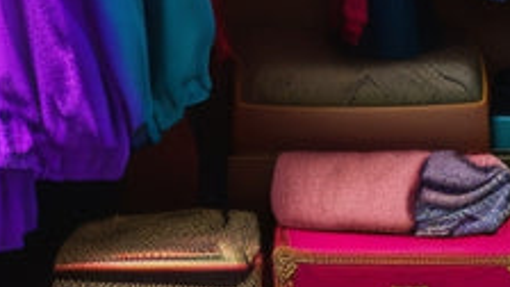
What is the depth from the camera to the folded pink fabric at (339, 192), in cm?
274.2
